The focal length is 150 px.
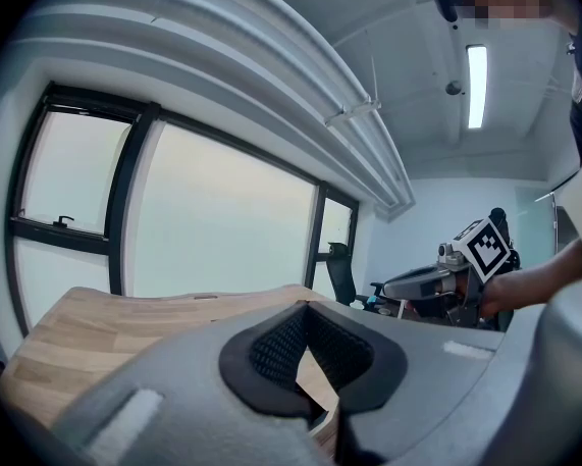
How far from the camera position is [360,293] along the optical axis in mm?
2124

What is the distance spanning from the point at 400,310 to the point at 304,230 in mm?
1901

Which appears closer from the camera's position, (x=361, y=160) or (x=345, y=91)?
(x=345, y=91)

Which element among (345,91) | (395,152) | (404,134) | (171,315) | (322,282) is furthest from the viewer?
(404,134)

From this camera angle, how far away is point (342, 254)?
1616 mm

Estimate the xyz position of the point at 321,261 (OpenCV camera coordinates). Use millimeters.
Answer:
(371, 352, 1836)

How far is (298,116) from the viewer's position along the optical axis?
101.1 centimetres

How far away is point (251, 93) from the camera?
777 mm

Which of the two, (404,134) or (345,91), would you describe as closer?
(345,91)

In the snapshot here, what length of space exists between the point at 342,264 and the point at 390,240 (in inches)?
72.18

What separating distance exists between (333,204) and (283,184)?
2.666ft

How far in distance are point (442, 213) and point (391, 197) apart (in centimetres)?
102.8

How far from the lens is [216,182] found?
42.09 inches

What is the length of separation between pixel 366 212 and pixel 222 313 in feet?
7.46

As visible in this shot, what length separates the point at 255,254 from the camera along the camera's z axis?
4.425 feet

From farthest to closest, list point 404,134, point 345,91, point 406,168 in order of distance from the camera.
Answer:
point 406,168 → point 404,134 → point 345,91

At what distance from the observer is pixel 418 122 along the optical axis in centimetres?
173.2

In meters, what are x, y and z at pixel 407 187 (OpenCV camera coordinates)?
(1.663, -0.659, 1.806)

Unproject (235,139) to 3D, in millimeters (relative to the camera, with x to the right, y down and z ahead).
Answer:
(-434, -717, 1046)

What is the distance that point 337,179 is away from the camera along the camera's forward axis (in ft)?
5.17

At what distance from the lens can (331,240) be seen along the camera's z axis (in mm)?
1998

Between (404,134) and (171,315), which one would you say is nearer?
(171,315)

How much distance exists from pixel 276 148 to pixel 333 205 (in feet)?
3.65
